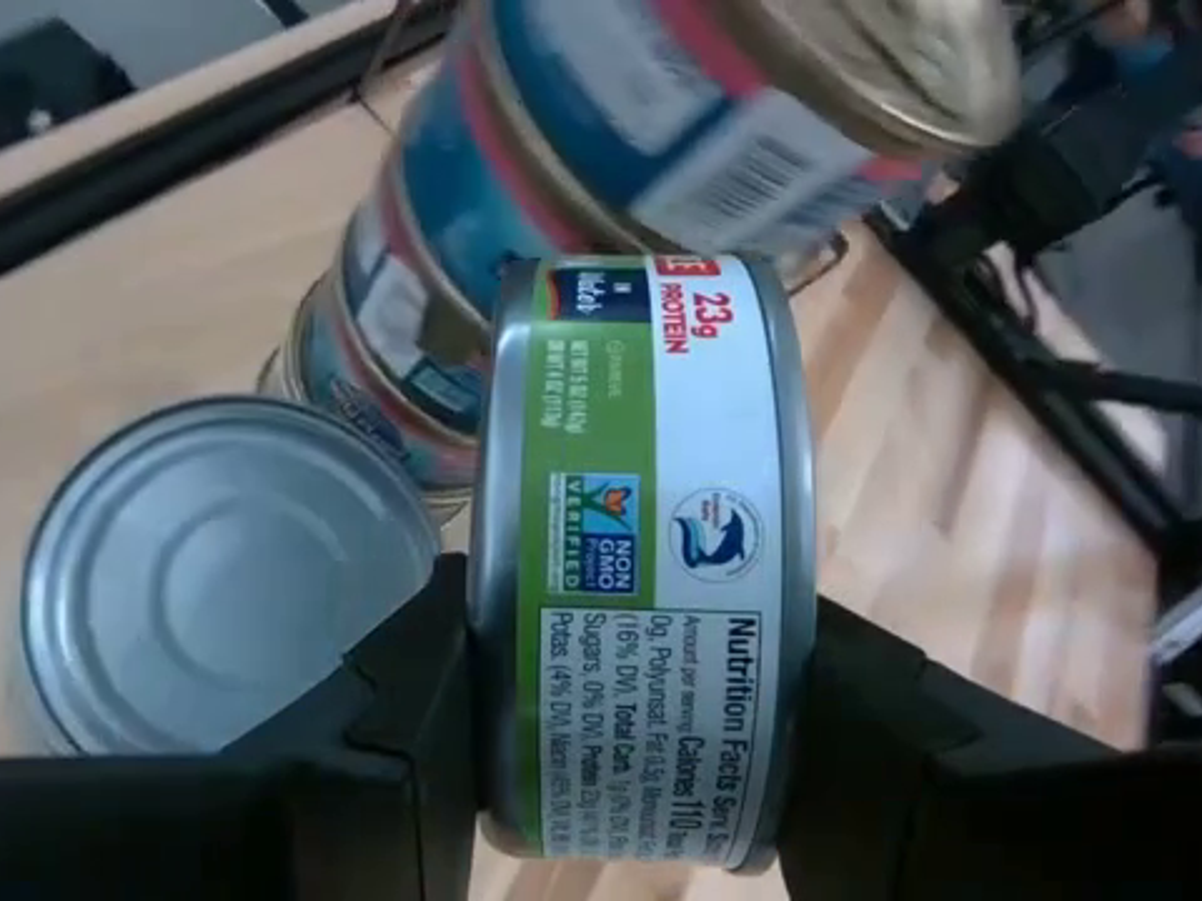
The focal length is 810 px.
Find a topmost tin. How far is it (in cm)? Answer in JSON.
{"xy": [739, 116], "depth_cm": 11.7}
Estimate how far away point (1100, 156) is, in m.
0.581
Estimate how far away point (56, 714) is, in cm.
13.6
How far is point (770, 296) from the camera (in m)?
0.091
